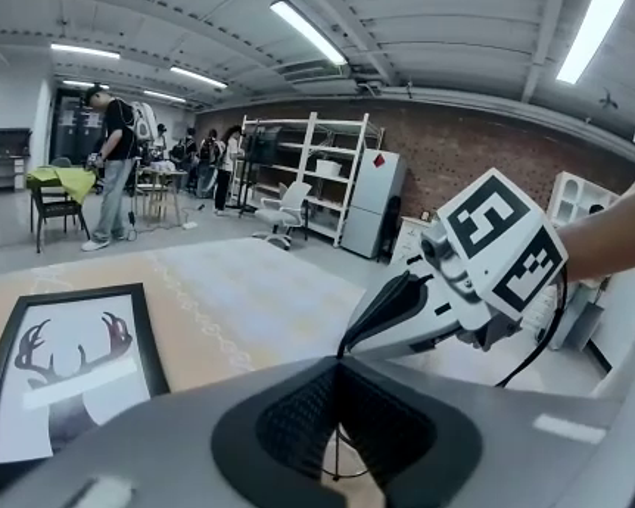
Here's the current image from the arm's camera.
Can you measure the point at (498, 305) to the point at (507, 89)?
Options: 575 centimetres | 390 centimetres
390 centimetres
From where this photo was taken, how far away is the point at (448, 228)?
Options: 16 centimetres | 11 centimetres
16 centimetres
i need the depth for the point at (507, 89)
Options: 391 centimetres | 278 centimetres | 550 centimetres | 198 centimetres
198 centimetres
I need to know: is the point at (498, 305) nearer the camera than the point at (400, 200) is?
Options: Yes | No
Yes
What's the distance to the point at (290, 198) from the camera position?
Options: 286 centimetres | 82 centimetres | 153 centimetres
286 centimetres
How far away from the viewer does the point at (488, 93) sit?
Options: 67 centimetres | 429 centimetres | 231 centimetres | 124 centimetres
231 centimetres
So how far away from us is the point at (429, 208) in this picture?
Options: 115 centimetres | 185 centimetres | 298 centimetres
298 centimetres
